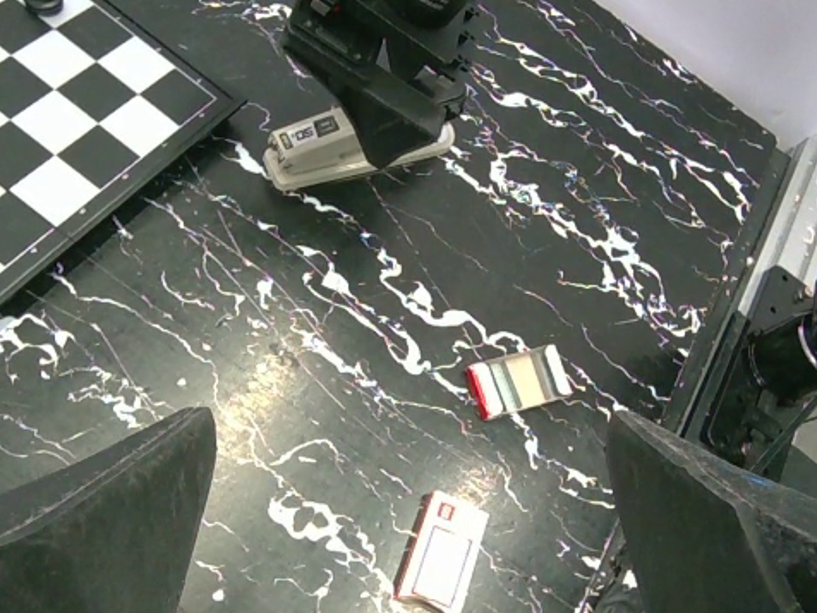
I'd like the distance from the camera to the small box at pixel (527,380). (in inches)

19

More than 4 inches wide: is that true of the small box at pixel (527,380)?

No

